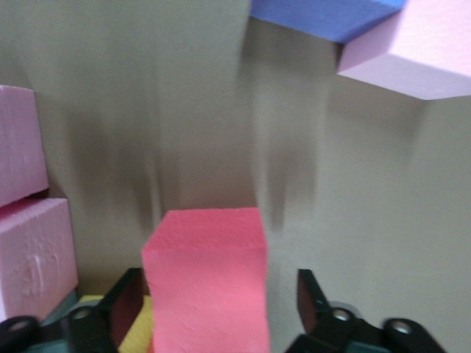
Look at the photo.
Estimate the distance from the fingertips to the pink cube at pixel (38, 270). Round it. Reply in plain English.
Distance from the fingertips to the pink cube at pixel (38, 270): 10 centimetres.
Is the red block at pixel (204, 255) at a distance of less than 10 centimetres from the tips of the gripper fingers?
yes
